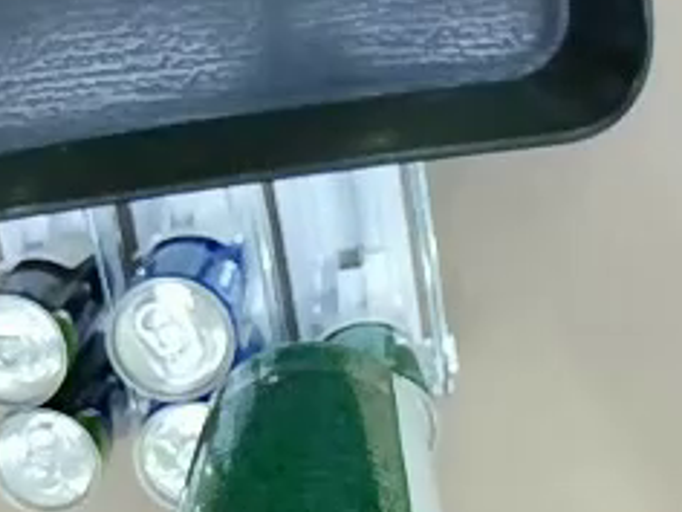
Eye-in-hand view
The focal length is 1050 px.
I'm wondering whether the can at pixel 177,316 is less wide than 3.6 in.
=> Yes.
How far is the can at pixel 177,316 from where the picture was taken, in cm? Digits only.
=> 41.7
